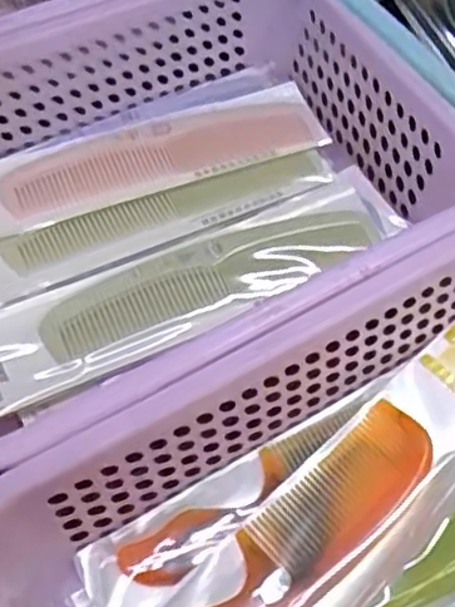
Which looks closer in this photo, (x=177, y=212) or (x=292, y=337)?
(x=292, y=337)

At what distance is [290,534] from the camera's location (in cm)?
39.7

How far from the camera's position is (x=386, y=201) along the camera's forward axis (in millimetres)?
521

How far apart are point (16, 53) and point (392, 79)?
0.753 ft

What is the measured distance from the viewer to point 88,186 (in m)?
0.492

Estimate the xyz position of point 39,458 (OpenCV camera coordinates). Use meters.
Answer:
(-0.082, 0.067, 0.350)

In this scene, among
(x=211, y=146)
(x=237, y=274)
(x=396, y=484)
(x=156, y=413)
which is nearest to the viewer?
(x=156, y=413)

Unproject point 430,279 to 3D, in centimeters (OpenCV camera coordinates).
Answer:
(10.6, -1.3, 40.7)

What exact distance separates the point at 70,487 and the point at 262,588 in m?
0.107

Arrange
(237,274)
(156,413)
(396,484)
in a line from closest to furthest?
(156,413), (396,484), (237,274)

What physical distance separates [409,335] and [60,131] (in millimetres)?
267

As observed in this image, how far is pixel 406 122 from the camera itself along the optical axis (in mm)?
484

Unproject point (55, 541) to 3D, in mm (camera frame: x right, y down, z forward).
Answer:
(-79, 110, 372)

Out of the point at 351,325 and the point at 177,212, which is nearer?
the point at 351,325

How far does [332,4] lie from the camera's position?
51.7 centimetres

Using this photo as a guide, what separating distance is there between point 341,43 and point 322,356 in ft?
0.751

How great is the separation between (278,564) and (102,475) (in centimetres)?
10.0

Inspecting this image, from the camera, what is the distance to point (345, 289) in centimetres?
39.5

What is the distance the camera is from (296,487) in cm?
40.8

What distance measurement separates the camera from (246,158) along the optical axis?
51.4 centimetres

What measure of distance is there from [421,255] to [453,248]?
0.017 meters

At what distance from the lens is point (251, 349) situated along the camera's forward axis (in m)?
0.377
